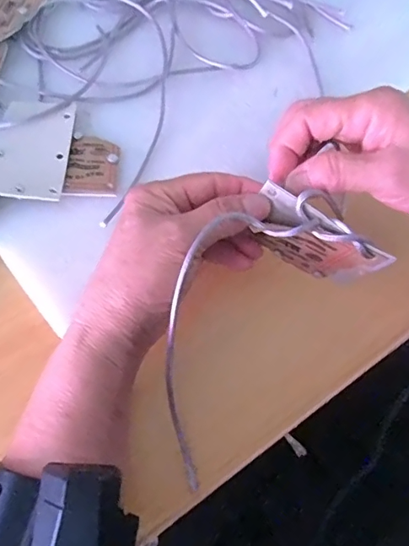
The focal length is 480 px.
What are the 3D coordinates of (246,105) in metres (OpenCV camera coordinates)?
(0.033, -0.132, 0.378)

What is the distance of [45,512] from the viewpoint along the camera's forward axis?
0.189m

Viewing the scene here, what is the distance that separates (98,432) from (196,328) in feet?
0.368

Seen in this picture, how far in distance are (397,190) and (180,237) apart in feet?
0.386

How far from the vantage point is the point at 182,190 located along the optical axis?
0.888 feet

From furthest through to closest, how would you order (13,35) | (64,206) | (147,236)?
(13,35) → (64,206) → (147,236)

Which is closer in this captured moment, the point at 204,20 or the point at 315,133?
the point at 315,133

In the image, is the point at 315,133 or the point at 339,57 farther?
the point at 339,57

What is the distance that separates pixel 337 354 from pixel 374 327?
0.101ft

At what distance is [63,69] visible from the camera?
37.7 cm

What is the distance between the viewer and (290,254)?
0.305 metres

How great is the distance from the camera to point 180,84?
1.233ft

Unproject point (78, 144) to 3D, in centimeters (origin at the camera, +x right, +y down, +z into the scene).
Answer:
(-9.4, -9.6, 35.2)

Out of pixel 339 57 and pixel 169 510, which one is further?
pixel 339 57

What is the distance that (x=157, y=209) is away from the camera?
0.850 feet

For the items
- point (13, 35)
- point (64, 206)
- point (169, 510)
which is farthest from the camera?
point (13, 35)

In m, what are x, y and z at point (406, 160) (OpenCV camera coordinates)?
(0.104, -0.058, 0.252)

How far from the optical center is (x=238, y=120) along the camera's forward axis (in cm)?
37.3

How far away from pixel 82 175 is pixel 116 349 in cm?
15.2

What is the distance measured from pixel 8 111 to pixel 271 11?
234 mm

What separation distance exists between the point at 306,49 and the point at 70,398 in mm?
336

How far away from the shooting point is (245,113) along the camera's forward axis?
37.6 centimetres

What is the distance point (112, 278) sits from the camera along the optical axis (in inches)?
9.71
